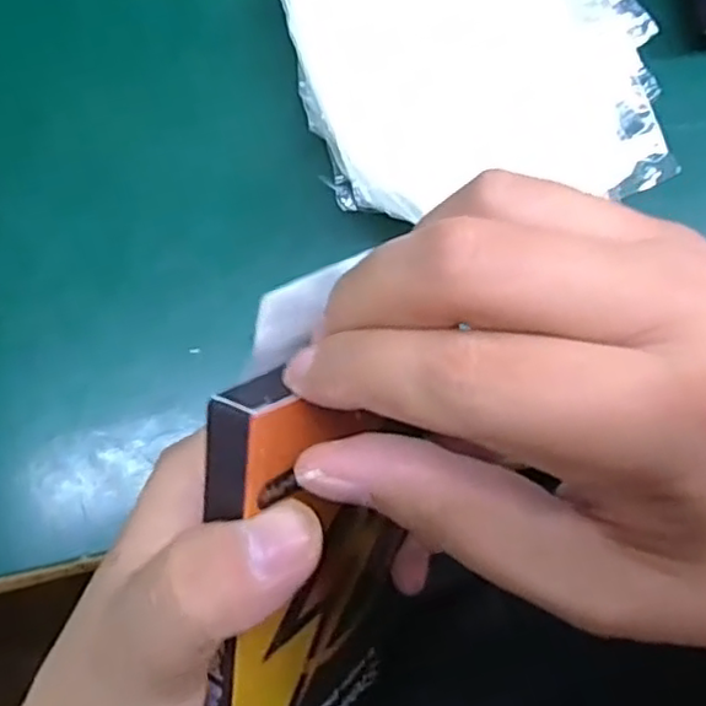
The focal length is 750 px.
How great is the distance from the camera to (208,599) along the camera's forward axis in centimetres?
14.9

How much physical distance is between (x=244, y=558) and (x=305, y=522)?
0.014 m

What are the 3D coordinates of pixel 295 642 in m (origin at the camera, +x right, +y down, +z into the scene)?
(-0.015, 0.071, 0.199)

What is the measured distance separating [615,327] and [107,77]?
10.32 inches

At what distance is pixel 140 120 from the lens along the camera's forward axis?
0.999ft

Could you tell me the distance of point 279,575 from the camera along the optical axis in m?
0.155

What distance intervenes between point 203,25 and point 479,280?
0.800ft

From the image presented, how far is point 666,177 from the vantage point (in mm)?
291

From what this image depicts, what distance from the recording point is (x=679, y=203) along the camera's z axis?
288mm

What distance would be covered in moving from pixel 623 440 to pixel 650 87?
0.231 m

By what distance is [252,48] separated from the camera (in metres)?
0.304

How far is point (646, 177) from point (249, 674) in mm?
228

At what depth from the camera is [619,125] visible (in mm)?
291

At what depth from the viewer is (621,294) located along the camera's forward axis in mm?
123

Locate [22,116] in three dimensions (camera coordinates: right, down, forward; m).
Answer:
(-0.136, -0.099, 0.298)

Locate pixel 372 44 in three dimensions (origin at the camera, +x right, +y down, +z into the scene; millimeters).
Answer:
(8, -126, 292)

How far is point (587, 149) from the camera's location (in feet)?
0.955
